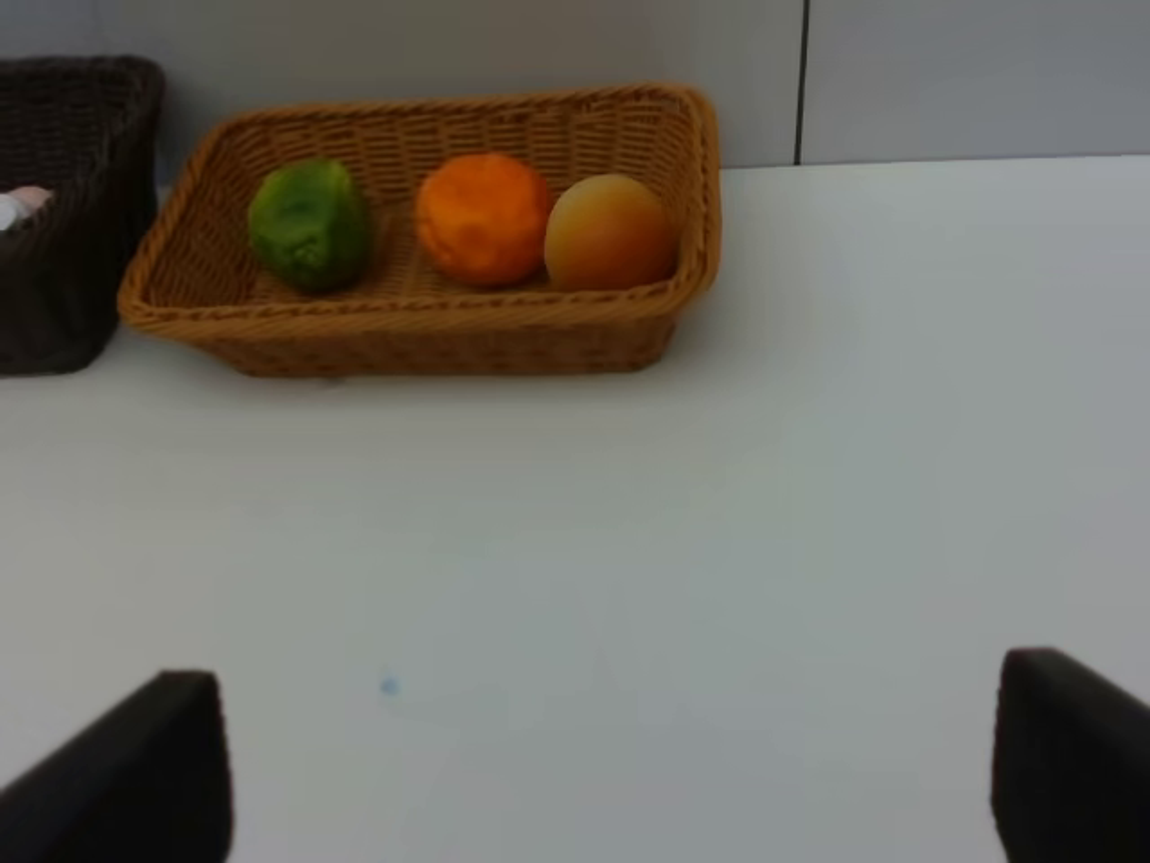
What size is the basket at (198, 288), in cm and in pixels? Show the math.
True size ≈ 29.5 cm
Edge pixels: (142, 245), (720, 224)
Size in pixels = √((720 − 142)² + (245 − 224)²) = 578 px
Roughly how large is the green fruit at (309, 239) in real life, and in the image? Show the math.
True size ≈ 6.9 cm
Edge pixels: (309, 160), (309, 292)
Size in pixels = 292 − 160 = 132 px
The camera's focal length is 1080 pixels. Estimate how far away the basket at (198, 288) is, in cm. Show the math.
Distance from the camera = focal length × true size / size in pixels = 1080 × 29.5 / 578 = 55.1 cm
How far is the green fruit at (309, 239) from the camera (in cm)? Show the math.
Distance from the camera = focal length × true size / size in pixels = 1080 × 6.9 / 132 = 56.5 cm
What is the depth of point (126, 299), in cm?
53.4
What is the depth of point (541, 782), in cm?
40.9
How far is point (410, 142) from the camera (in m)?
0.641
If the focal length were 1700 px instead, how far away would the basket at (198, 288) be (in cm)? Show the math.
Distance from the camera = focal length × true size / size in pixels = 1700 × 29.5 / 578 = 86.8 cm
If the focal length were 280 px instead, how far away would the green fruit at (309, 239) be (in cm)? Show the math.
Distance from the camera = focal length × true size / size in pixels = 280 × 6.9 / 132 = 14.6 cm
